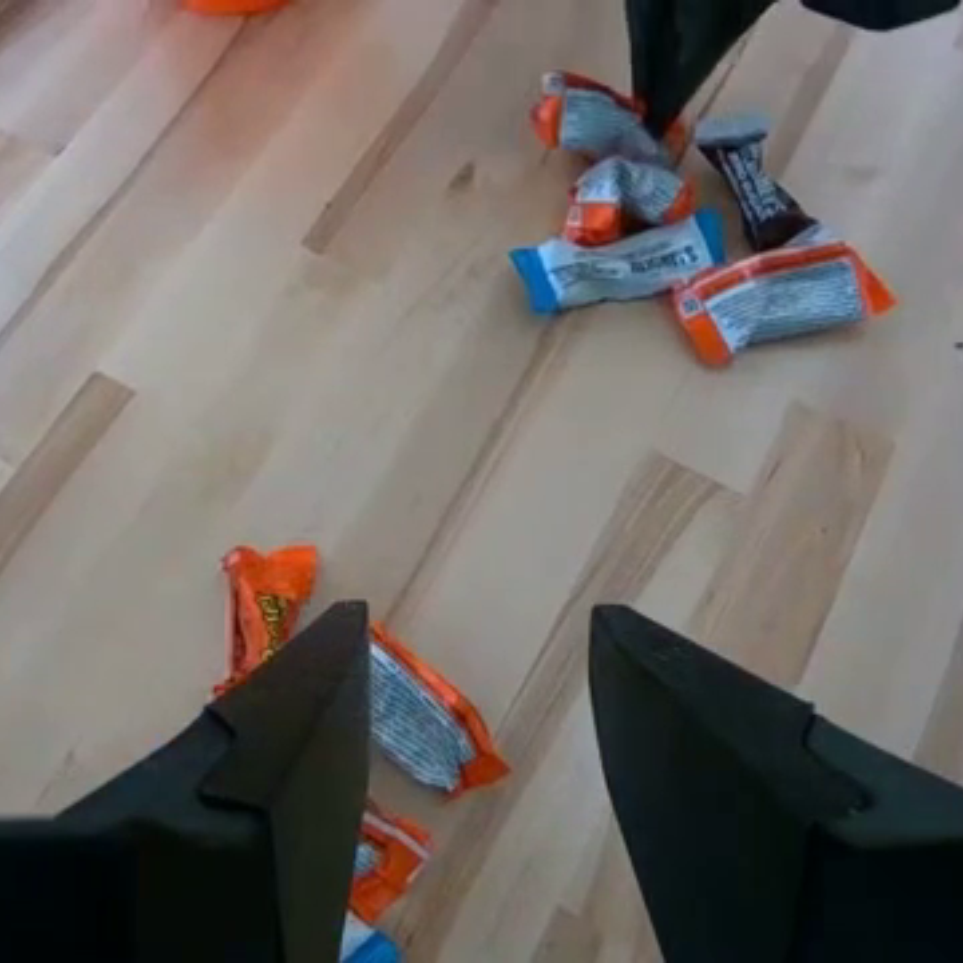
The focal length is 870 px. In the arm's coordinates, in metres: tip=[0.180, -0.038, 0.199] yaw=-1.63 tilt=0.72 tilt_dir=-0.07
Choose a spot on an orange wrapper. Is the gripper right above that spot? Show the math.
Orange wrapper: at (274, 576)
Where the gripper would land: (434, 757)
Gap right in the image ≈ -0.058 m
Gap up in the image ≈ 0.064 m
Image right, in the arm's axes = (cos(yaw), sin(yaw)) = (cos(-1.63), sin(-1.63)) = (-0.059, -0.998)
Image up, in the arm's axes = (-sin(yaw), cos(yaw)) = (0.998, -0.059)
Move = gap right * image right + gap up * image up = -0.058 * (-0.059, -0.998) + 0.064 * (0.998, -0.059) = (0.067, 0.054) m
Target = tip + move = (0.180, -0.038) + (0.067, 0.054) = (0.247, 0.016) m
Distance to move = sqrt(0.067^2 + 0.054^2) = 0.086 m
Lined up (within 0.02 m)? 0.086 >= 0.02, so no
